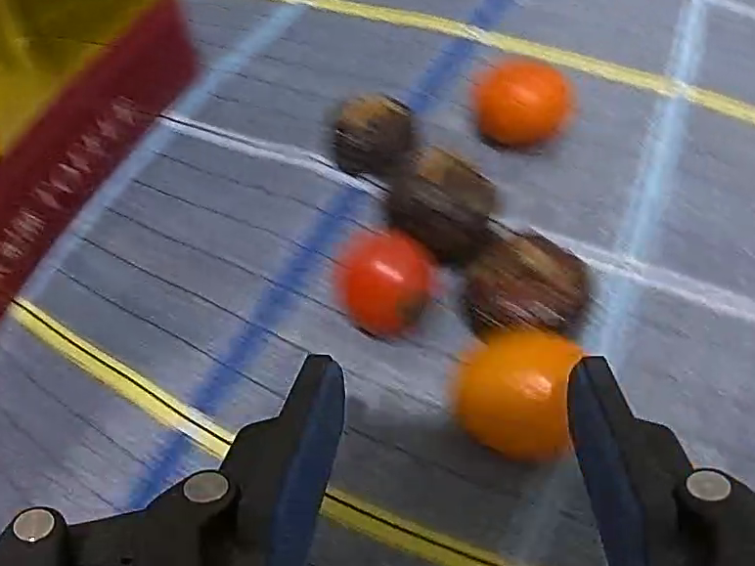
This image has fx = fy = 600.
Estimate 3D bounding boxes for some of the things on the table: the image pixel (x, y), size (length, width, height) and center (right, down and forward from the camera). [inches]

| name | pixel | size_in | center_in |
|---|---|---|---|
| dark brown mushroom | [441, 200] | [1.2, 1.1, 1.2] | [0.9, -0.8, 7.6] |

